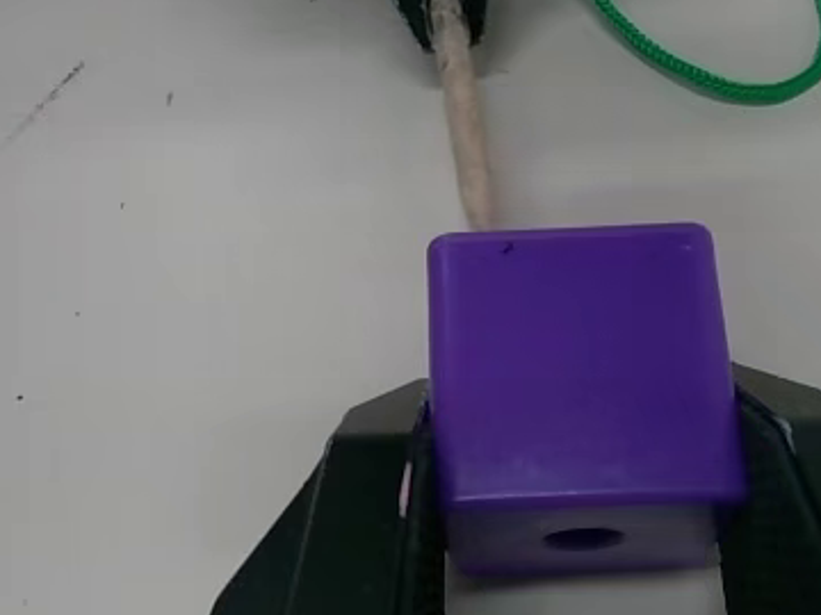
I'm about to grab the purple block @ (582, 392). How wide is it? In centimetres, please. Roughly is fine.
3
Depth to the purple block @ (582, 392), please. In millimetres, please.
81
